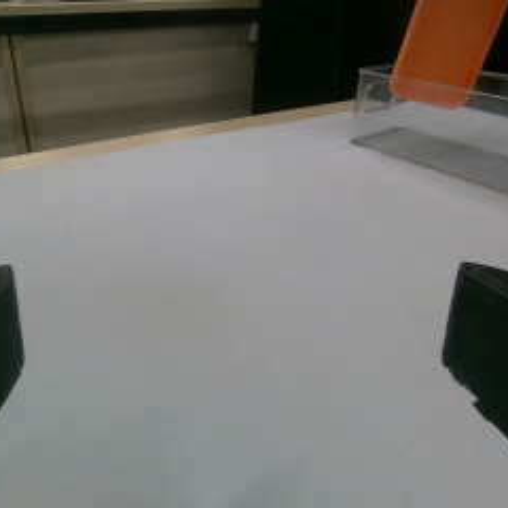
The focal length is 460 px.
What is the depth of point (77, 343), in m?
0.221
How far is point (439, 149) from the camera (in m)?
0.410
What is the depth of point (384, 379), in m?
0.204
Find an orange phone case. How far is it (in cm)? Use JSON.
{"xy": [451, 28], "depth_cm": 41.0}
